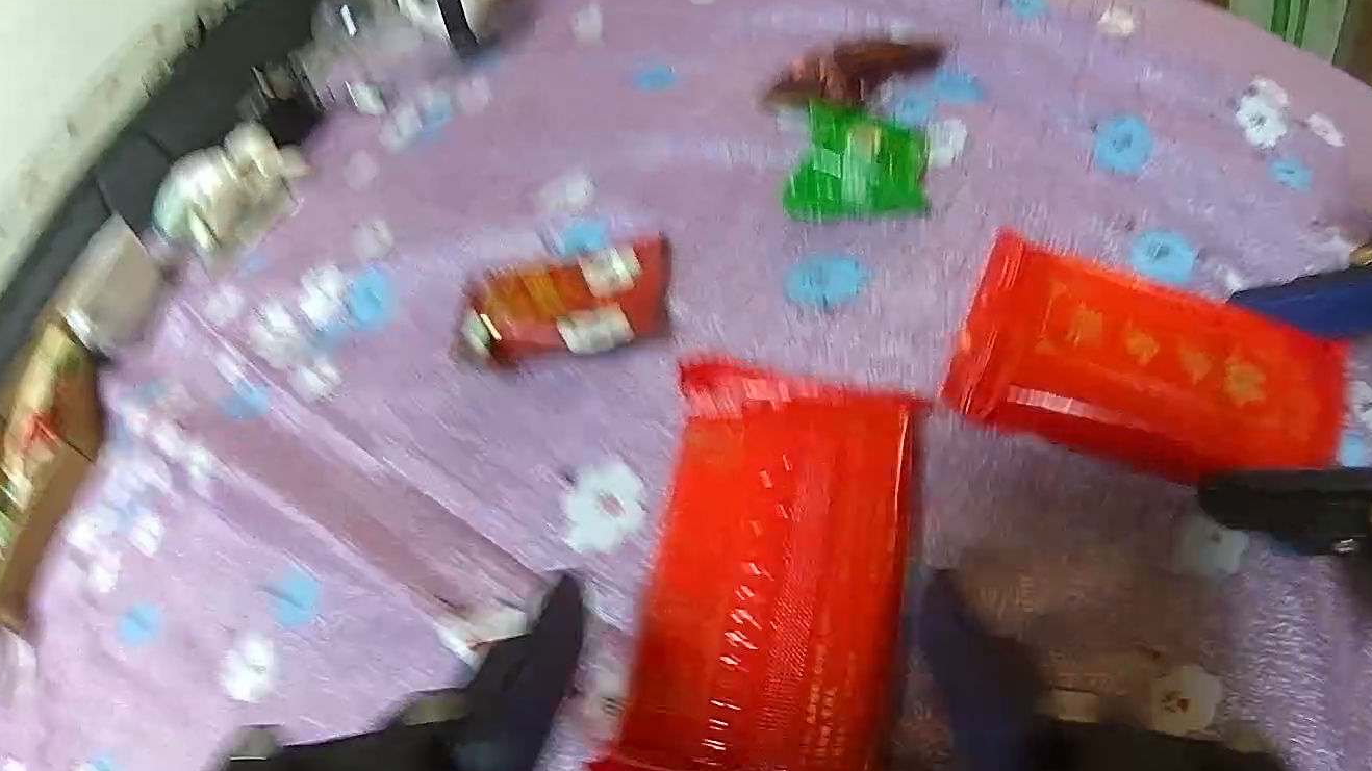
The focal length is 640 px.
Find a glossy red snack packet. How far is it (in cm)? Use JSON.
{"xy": [757, 711], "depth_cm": 11.8}
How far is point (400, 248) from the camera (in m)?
0.252
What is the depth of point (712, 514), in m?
0.142
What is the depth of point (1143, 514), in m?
0.133
